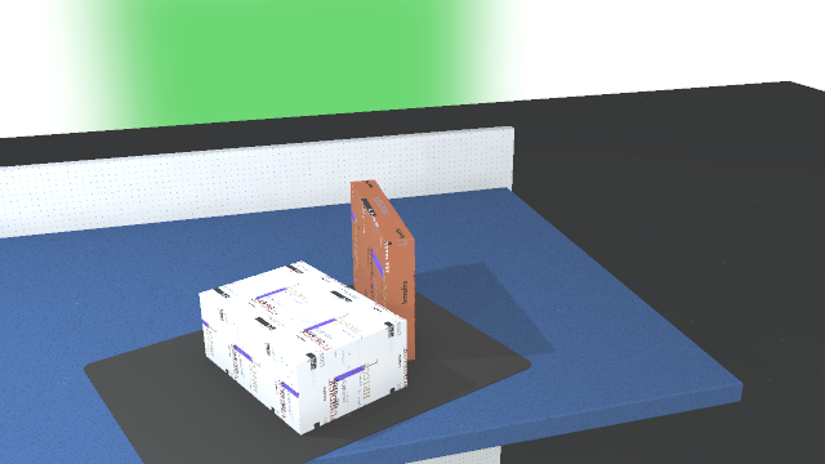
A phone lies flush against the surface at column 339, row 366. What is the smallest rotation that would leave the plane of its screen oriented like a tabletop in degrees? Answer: 90
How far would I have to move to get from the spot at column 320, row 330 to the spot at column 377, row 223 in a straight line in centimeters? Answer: 17
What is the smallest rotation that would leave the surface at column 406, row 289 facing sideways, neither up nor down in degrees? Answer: 0
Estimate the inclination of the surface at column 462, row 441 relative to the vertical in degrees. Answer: 1
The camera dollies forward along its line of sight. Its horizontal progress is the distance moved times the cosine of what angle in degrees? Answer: 22
